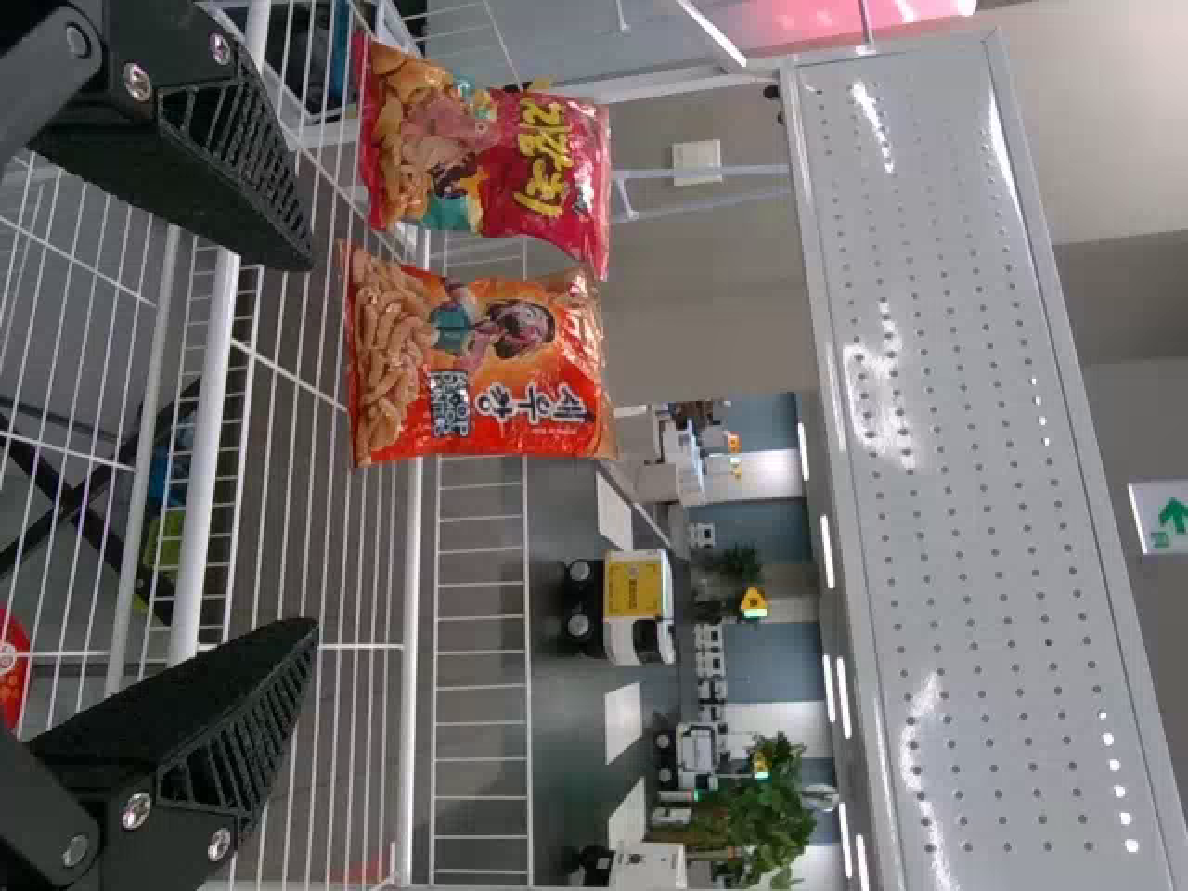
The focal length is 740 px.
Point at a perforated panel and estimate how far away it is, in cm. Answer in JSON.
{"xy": [1003, 464], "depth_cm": 54.3}
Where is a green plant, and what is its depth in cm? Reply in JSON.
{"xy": [752, 817], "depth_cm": 692.7}
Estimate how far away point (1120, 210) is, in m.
1.554
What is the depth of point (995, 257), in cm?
58.6
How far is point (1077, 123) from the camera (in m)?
1.627
